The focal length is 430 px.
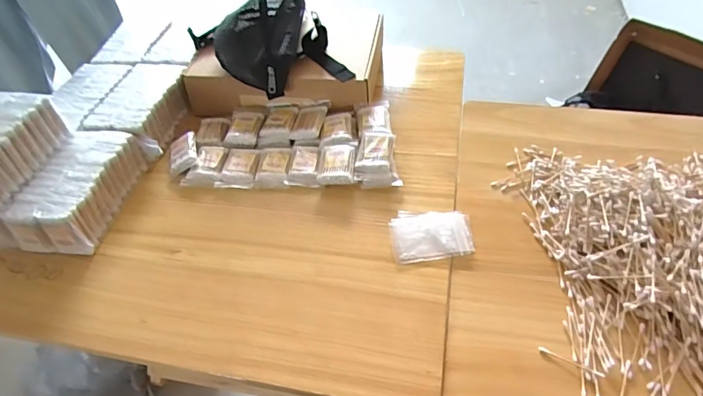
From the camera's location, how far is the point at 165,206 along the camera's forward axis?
0.728m

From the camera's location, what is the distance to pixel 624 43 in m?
1.330

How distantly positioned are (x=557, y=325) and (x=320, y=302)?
29.9cm

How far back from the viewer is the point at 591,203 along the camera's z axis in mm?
593

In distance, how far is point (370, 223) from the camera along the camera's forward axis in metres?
0.664

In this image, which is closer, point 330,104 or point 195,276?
point 195,276

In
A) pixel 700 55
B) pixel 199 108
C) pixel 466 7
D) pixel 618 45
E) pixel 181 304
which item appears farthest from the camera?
pixel 466 7

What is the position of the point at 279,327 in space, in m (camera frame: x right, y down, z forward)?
(-0.092, 0.166, 0.553)

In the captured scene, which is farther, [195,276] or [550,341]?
[195,276]

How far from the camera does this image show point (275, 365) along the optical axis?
20.54 inches

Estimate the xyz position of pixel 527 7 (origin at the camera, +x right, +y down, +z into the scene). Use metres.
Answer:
(0.898, -0.971, 2.203)

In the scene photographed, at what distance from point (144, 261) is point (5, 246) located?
23.6 centimetres

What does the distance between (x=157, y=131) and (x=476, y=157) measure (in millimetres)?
576

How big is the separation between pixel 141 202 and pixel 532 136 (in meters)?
0.698

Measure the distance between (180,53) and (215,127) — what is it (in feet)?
0.738

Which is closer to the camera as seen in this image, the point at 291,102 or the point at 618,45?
the point at 291,102

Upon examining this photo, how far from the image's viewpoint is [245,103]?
845 millimetres

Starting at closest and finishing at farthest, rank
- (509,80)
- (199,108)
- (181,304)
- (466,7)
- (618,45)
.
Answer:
(181,304), (199,108), (618,45), (509,80), (466,7)

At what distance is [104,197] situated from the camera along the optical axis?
26.91 inches

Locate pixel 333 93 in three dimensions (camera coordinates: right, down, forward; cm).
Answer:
(-3.4, -19.3, 80.1)

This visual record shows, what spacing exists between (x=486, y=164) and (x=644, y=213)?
0.244m

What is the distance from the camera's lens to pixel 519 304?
0.563 meters

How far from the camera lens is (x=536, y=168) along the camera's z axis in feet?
2.291
